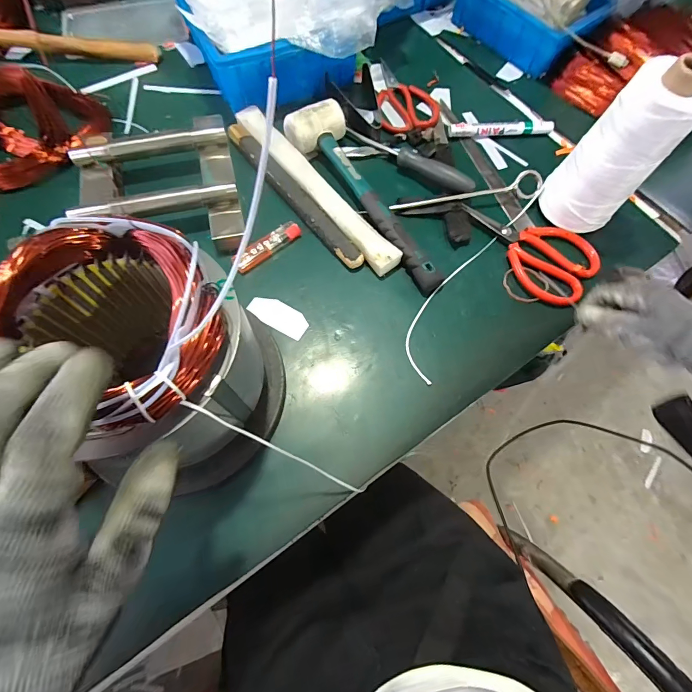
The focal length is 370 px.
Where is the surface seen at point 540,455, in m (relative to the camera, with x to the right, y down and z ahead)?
(0.544, 0.308, 1.043)

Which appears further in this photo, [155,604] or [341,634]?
[341,634]

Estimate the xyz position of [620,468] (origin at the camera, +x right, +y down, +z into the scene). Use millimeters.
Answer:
(786, 351, 1066)

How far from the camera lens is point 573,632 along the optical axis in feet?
1.58

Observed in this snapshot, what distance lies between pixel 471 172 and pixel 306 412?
36.9 cm

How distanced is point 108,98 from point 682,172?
2.714 ft

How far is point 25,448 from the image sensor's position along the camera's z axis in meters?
0.14

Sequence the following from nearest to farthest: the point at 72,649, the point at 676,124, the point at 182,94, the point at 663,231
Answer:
1. the point at 72,649
2. the point at 676,124
3. the point at 663,231
4. the point at 182,94

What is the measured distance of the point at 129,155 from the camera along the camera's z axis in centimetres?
45.2

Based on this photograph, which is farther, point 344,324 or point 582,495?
point 582,495

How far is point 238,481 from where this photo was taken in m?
0.34

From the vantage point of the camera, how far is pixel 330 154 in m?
0.46

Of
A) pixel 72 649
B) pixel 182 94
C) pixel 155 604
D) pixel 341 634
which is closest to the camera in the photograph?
pixel 72 649

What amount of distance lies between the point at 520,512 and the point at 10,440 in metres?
1.11

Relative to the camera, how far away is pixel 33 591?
13.9 cm

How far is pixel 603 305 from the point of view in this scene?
0.36 metres

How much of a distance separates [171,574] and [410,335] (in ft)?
1.00

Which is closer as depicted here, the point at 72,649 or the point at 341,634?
the point at 72,649

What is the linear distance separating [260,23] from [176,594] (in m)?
0.59

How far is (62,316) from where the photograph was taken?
0.26m

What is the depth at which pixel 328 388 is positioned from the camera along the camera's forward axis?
0.38 meters

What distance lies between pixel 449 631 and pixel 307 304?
375mm

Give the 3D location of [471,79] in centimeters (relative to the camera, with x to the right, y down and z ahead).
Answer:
(18.4, -39.2, 54.7)
